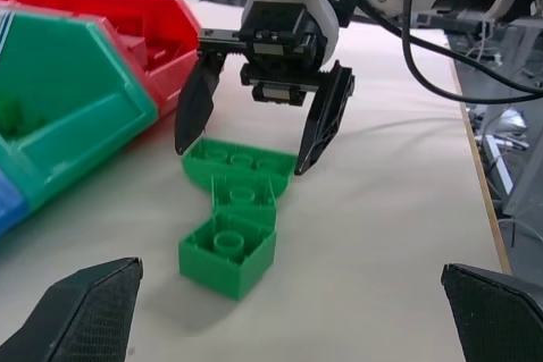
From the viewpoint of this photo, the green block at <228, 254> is 19.2 cm away.
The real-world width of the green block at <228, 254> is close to 3.9 cm.
